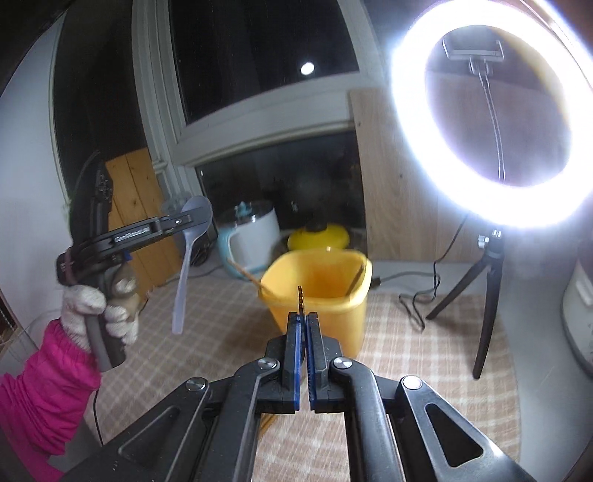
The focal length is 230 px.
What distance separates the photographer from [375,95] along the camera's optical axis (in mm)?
382

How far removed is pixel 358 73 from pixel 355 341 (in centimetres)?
54.9

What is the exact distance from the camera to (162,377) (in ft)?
1.123

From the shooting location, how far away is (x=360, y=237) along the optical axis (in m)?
0.514

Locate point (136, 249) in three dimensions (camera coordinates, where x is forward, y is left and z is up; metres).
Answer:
(0.183, 0.159, 0.008)

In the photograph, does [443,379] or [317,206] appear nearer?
[443,379]

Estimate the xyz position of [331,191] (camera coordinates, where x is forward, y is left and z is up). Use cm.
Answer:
(64.0, -9.6, 19.1)

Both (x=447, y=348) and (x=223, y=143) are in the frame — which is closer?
(x=447, y=348)

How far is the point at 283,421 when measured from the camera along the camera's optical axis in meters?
0.257

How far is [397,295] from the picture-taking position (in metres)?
0.426

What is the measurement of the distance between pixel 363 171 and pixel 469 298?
0.357 metres

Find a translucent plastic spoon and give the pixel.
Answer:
[189,252]

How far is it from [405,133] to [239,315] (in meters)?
0.533

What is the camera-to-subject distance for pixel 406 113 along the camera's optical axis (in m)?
0.225

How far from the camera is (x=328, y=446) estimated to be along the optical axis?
0.213 metres

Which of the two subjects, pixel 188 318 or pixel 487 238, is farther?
pixel 188 318

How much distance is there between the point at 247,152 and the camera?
25.93 inches

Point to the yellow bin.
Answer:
(318, 292)

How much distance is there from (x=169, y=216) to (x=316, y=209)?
1.744ft
